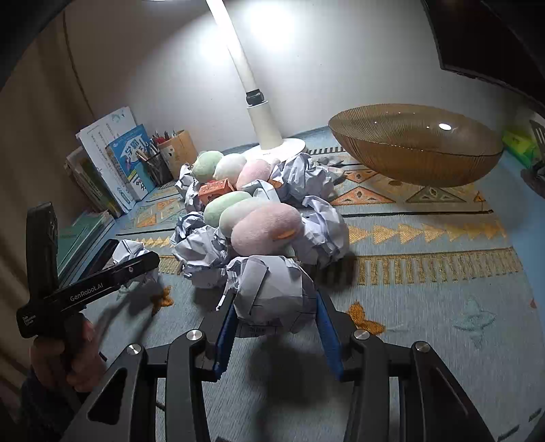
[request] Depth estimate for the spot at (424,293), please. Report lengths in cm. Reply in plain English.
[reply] The depth of the spot at (424,293) is 13.3 centimetres.
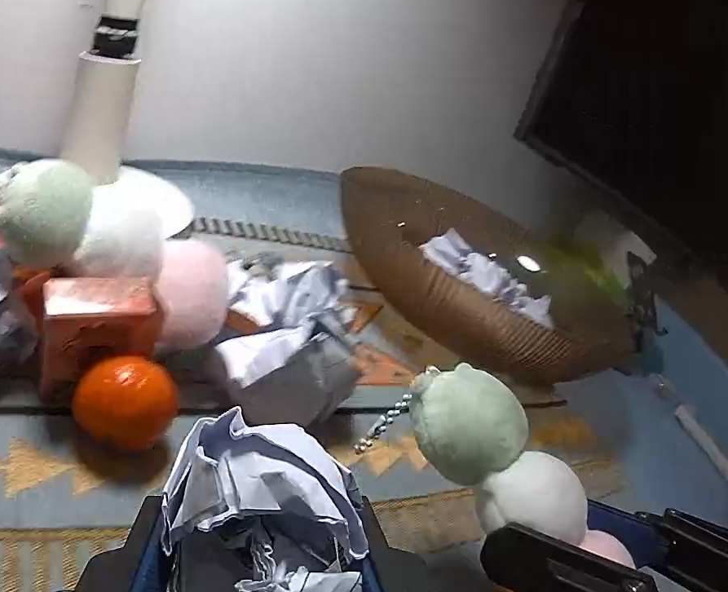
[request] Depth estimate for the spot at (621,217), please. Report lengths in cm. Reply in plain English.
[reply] The depth of the spot at (621,217) is 64.3 centimetres.
